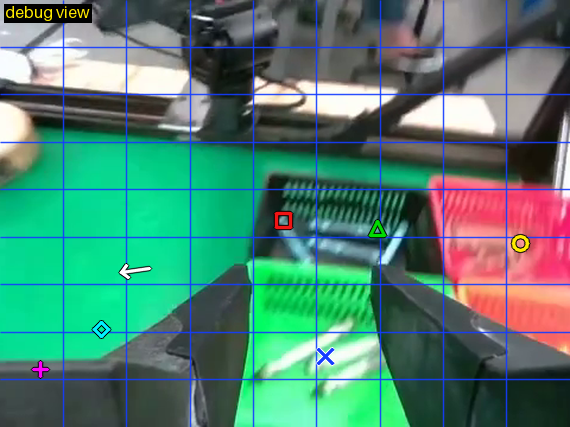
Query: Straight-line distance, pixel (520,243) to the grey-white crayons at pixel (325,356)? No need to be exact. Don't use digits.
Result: twenty-three centimetres
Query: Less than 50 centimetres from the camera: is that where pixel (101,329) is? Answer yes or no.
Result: yes
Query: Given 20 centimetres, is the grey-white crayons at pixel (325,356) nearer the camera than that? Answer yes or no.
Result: no
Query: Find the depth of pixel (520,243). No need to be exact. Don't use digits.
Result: thirty-seven centimetres
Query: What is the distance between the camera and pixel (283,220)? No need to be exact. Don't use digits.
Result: thirty-seven centimetres
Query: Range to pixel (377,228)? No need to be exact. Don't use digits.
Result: thirty-seven centimetres
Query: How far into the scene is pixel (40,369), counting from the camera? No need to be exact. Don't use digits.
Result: three centimetres
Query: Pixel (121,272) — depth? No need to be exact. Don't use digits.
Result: thirty-four centimetres
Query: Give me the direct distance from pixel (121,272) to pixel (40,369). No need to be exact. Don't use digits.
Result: thirty-three centimetres
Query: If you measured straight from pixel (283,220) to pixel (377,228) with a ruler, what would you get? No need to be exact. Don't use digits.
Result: nine centimetres
